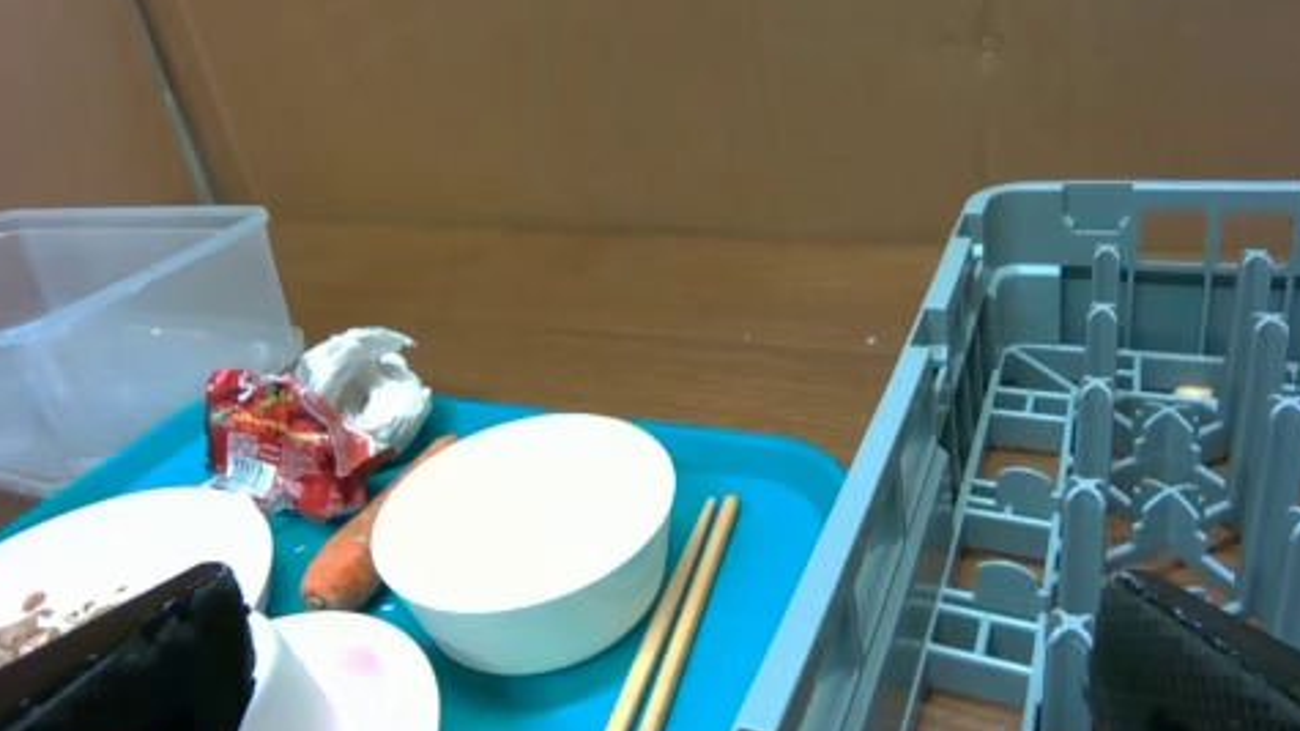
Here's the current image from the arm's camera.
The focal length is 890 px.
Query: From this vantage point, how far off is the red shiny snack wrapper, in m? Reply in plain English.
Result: Looks like 0.455 m.
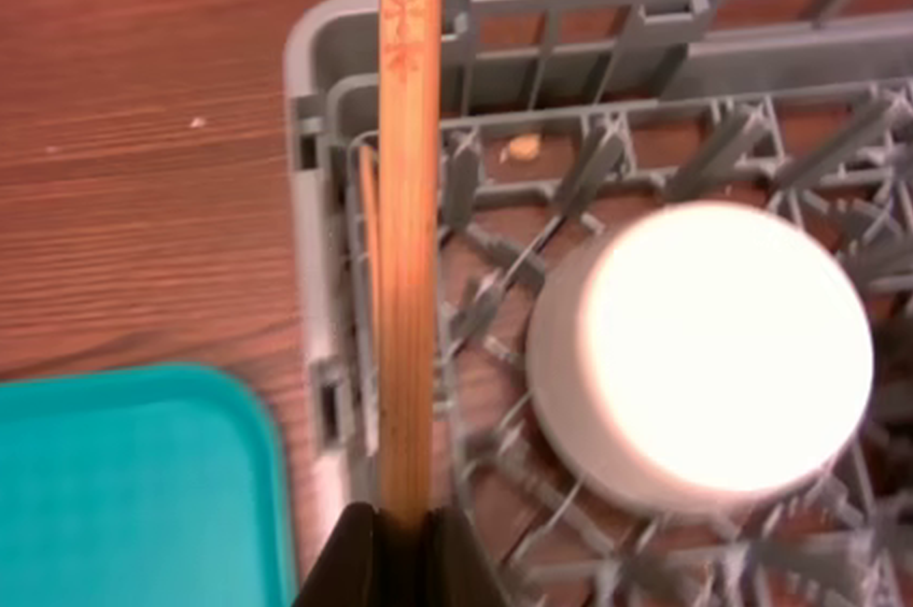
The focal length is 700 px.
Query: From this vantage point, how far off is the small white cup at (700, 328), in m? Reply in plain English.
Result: Looks like 0.232 m.
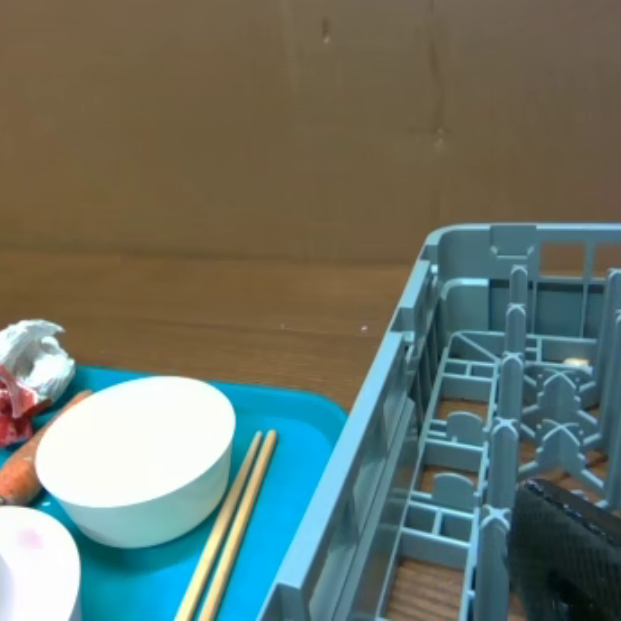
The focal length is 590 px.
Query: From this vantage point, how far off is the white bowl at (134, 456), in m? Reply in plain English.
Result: Looks like 0.346 m.
